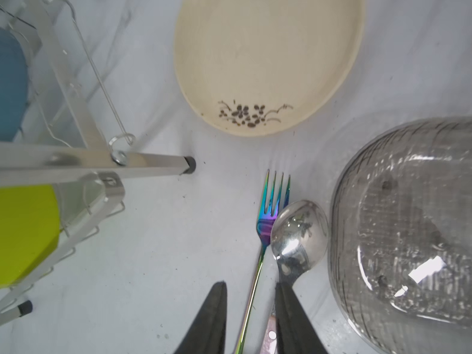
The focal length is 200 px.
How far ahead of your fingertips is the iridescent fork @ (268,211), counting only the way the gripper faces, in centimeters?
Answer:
8 centimeters
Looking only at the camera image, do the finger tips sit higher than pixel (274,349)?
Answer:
yes
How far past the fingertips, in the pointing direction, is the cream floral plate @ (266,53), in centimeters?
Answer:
14 centimeters
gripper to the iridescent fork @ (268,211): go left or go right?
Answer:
right
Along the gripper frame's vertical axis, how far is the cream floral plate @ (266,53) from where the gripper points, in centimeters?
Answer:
up: 10 centimeters
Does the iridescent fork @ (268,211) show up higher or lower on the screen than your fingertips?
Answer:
higher
